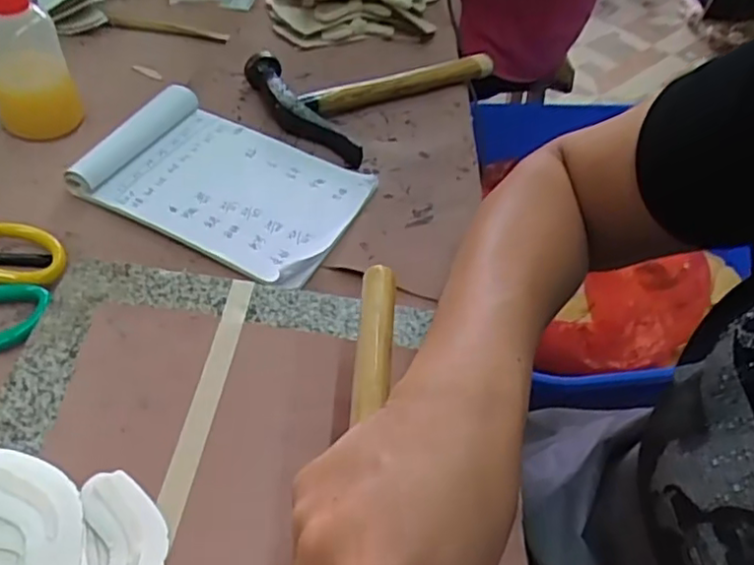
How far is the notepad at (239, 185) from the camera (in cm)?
51.4
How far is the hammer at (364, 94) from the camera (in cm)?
62.6
